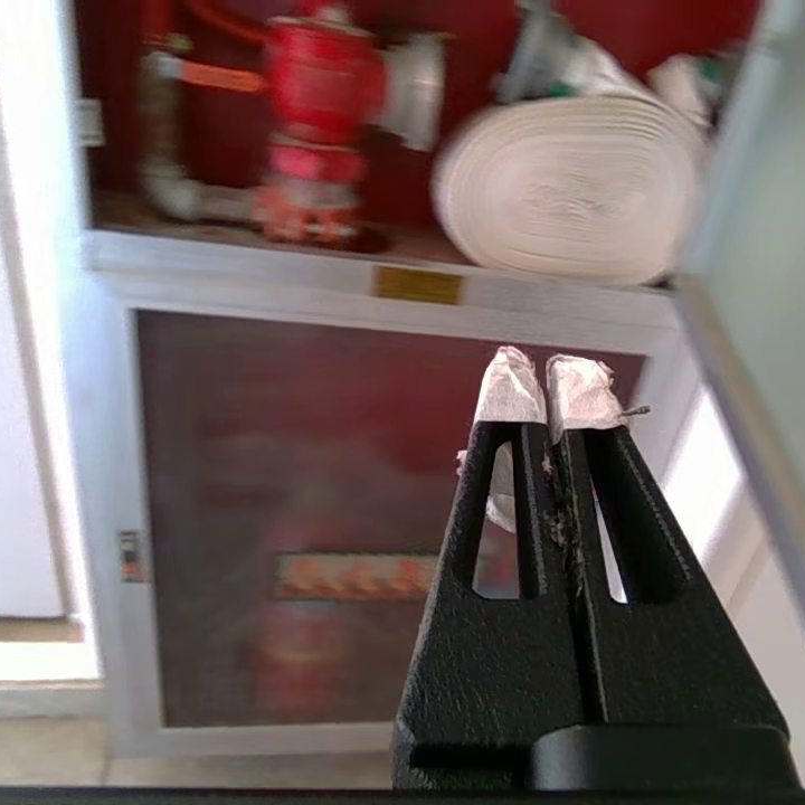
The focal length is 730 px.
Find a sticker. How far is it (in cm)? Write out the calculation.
Pixel: (401, 283)
Edge pixels: (373, 280), (461, 289)
Span in the image = √((461 - 373)² + (289 - 280)²) = 88 px
Actual span ≈ 8.8 cm
Distance = focal length × actual span / span in the image = 730 × 8.8 / 88 = 73.0 cm
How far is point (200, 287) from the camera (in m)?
0.695
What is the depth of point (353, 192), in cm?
73.9
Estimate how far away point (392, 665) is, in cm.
105.8
